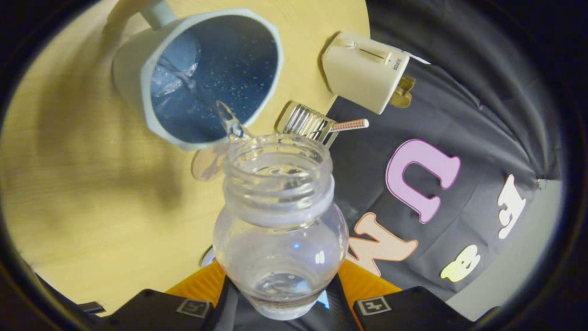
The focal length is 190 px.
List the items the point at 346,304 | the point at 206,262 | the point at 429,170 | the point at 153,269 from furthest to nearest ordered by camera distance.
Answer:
the point at 429,170, the point at 206,262, the point at 153,269, the point at 346,304

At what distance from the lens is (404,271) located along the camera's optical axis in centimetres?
68.6

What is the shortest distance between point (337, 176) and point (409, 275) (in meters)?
0.693

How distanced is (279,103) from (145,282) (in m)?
0.548

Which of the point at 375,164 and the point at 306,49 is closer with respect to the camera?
the point at 306,49

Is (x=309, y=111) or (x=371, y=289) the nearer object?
(x=371, y=289)

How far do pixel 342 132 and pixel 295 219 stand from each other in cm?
77.6

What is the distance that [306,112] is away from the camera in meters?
0.354

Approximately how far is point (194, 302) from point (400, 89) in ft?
1.682

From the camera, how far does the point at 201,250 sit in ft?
1.413

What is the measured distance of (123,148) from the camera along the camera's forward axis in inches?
5.41

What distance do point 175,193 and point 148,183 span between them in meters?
0.062

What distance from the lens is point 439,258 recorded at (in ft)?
2.088

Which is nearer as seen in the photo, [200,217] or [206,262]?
[200,217]

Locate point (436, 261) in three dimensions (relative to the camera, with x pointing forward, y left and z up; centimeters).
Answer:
(64.1, -71.7, -52.1)

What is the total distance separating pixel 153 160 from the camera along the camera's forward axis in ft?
0.604

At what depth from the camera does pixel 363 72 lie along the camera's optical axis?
314mm

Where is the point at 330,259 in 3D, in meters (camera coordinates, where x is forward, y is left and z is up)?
(0.084, -0.019, -0.053)

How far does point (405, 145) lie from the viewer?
2.371 ft

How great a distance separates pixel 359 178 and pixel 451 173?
0.451 metres

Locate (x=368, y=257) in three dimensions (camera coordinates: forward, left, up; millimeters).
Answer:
(739, -348, -471)

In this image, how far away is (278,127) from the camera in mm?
383

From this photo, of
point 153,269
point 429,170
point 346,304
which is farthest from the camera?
point 429,170
